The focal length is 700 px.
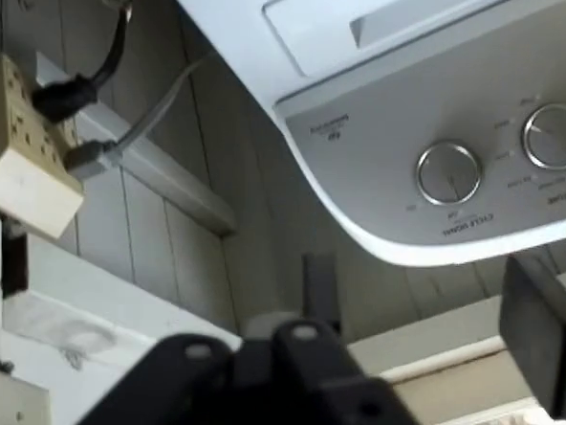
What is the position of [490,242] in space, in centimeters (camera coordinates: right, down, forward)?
(16.8, 2.4, 56.4)

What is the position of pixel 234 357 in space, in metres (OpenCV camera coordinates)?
(-0.009, 0.026, 0.125)

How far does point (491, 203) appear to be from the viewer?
0.560 metres

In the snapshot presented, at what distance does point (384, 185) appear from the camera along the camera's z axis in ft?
1.892

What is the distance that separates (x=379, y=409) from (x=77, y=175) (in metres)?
0.430

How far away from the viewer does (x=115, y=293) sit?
1.754ft

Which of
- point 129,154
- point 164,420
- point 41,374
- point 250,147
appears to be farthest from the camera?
point 250,147

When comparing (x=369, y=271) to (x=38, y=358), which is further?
(x=369, y=271)

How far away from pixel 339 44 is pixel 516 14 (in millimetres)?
141

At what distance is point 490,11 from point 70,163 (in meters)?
0.344

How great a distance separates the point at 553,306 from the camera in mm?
138

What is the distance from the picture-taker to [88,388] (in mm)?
547

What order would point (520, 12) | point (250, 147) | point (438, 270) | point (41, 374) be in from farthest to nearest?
1. point (250, 147)
2. point (438, 270)
3. point (520, 12)
4. point (41, 374)

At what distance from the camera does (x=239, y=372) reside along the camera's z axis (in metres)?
0.120

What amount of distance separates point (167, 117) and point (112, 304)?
41.3cm

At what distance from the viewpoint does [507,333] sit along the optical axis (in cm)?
16.6

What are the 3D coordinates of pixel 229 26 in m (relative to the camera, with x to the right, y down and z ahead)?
(-0.038, -0.133, 0.502)

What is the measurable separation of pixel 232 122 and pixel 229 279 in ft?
0.773

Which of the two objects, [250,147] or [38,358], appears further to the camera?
[250,147]

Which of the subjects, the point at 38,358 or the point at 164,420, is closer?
the point at 164,420

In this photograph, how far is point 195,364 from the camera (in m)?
0.113

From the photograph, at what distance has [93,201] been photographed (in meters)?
0.664

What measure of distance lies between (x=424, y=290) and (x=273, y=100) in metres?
0.357
